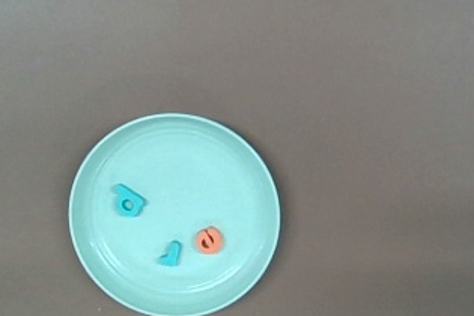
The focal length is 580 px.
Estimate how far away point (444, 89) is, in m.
0.548
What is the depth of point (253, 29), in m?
0.544
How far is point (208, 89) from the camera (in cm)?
55.3
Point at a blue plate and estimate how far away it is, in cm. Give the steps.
Location: (170, 176)
Opposite edges: (69, 216), (279, 216)
Apparent size = 279 - 69 = 210 px
Physical size ≈ 19.9 cm
Depth = focal length * physical size / apparent size = 580 * 19.9 / 210 = 55.0 cm
